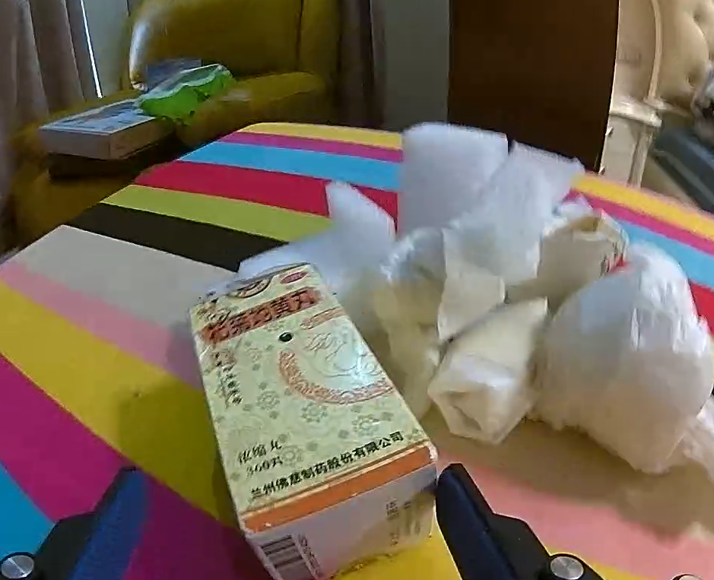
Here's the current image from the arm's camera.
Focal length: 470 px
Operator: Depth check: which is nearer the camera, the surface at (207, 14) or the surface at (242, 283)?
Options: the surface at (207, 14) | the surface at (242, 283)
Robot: the surface at (242, 283)
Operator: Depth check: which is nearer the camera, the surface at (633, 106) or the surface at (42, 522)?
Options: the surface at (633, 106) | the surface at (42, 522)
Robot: the surface at (42, 522)
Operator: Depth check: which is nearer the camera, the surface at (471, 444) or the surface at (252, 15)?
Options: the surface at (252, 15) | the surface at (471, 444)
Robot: the surface at (471, 444)
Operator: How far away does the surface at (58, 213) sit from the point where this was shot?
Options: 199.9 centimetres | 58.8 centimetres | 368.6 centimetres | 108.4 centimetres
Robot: 108.4 centimetres
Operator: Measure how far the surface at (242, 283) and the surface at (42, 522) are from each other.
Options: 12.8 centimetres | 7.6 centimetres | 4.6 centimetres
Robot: 12.8 centimetres
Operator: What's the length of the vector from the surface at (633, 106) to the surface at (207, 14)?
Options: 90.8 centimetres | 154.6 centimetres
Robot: 154.6 centimetres
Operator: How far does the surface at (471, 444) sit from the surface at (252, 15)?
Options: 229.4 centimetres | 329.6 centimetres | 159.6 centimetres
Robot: 159.6 centimetres
